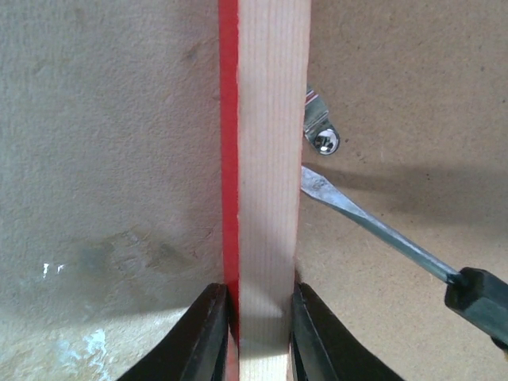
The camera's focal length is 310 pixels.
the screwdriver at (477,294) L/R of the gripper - right
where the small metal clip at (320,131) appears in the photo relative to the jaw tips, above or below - above
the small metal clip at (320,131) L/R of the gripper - right
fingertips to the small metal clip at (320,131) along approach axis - 13 millimeters
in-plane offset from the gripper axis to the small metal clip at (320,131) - 16 millimeters right / 50 millimeters up
